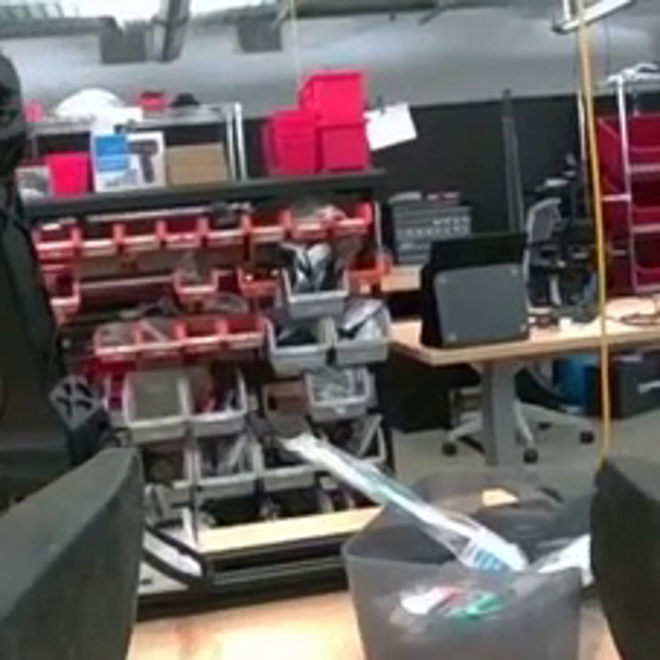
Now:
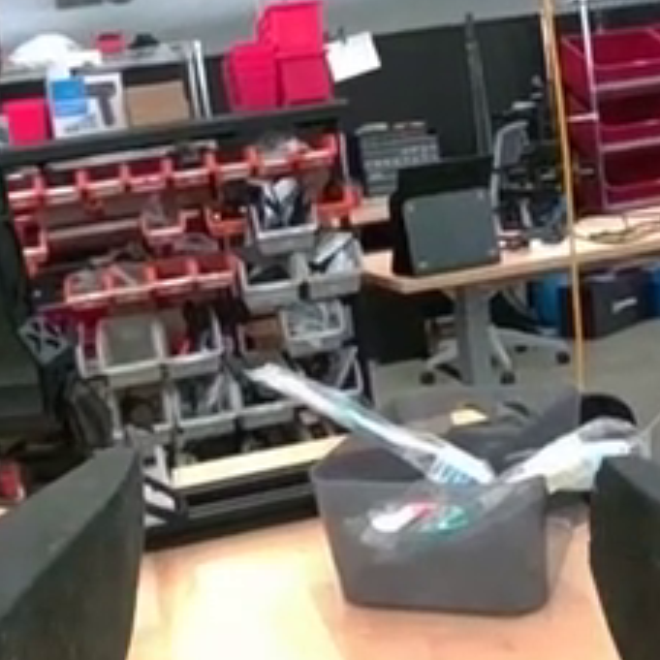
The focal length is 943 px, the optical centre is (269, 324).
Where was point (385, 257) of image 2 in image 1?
[413, 327]
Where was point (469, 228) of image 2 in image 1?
[500, 303]
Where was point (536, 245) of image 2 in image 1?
[566, 324]
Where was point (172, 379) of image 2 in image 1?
[195, 437]
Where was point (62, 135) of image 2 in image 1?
[102, 189]
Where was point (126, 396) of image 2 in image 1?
[148, 451]
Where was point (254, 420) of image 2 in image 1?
[274, 483]
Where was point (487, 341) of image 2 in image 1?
[511, 417]
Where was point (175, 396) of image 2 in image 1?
[197, 454]
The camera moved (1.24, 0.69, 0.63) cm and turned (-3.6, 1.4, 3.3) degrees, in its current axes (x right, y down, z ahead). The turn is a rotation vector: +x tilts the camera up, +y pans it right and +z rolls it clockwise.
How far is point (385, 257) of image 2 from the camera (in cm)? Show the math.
Same point in image 1: (413, 327)
Lens distortion: small
Corrected for the turn = (413, 327) rotated by (3.6, -1.4, -3.3) degrees = (388, 260)
Disparity in x = 388 − 385 = 3 px, too small to triangulate
Depth by eye ≈ 253.5 cm
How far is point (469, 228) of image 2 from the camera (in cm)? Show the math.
Same point in image 1: (500, 303)
Lens distortion: small
Corrected for the turn = (500, 303) rotated by (3.6, -1.4, -3.3) degrees = (473, 231)
Disparity in x = 473 − 469 = 4 px, too small to triangulate
Depth by eye ≈ 231.4 cm
